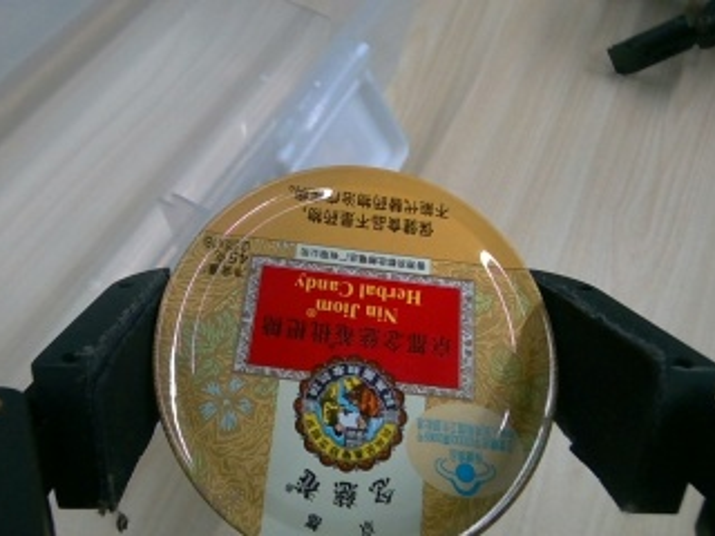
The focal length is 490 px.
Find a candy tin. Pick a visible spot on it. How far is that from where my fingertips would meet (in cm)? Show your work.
Where the fingertips would meet: pixel (345, 300), depth ~ 11.4 cm
Candy tin: pixel (354, 351), depth ~ 7.7 cm
Ahead = object depth - fingertip depth = 7.7 - 11.4 = -3.7 cm
Right of the fingertips ~ -0.2 cm
Down from the fingertips ~ 0.6 cm
Distance = sqrt(ahead**2 + right**2 + down**2) = sqrt((-3.7)**2 + (-0.2)**2 + 0.6**2) = 3.8 cm
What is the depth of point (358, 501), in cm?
7.0
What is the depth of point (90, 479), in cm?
6.7
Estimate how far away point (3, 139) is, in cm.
27.9
